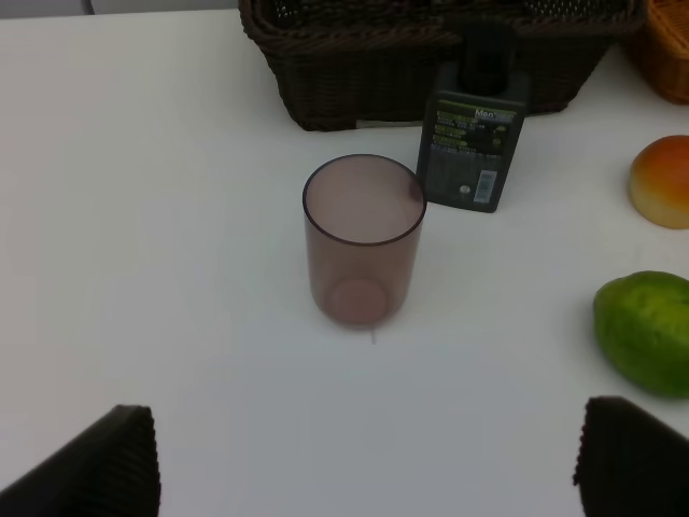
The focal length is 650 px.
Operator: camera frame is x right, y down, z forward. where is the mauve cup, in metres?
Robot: 0.009, -0.036, 0.389
